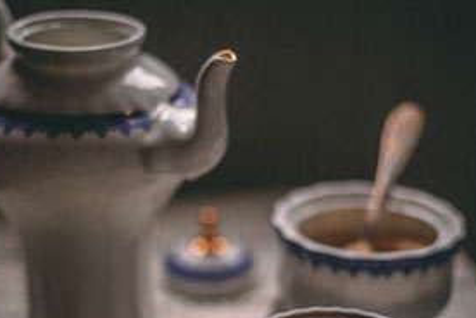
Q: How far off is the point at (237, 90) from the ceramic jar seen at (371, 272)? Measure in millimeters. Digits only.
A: 327
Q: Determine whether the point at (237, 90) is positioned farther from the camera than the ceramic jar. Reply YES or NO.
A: YES
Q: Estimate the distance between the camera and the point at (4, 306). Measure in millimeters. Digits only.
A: 1017
